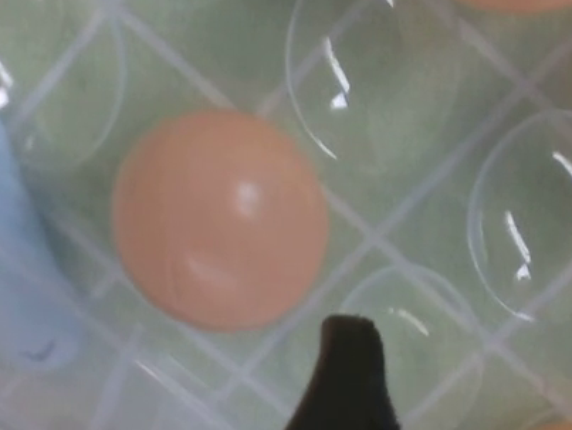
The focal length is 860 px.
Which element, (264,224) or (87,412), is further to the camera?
(87,412)

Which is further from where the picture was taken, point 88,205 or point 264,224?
point 88,205

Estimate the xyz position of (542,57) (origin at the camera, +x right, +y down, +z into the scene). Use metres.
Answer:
(0.057, -0.035, 0.193)

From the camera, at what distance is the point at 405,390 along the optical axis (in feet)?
0.294

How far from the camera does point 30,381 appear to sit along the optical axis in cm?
23.1

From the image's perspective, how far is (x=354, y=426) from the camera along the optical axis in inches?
3.37

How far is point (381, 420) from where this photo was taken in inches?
3.39

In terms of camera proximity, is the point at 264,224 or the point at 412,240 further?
the point at 412,240

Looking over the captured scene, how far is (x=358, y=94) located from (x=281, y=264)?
0.166 ft

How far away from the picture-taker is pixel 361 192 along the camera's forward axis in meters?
0.205

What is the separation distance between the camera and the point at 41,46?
0.193 metres

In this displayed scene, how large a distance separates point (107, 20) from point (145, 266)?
0.193 feet

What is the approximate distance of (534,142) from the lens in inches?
7.87

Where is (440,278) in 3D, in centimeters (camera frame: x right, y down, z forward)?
(3.8, 1.6, 21.4)

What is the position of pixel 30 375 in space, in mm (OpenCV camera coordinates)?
(-68, 43, 231)

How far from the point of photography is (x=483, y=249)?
0.691ft

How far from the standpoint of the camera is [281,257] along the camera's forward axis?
0.540ft

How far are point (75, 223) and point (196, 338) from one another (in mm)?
43

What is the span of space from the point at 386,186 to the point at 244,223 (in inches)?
2.13
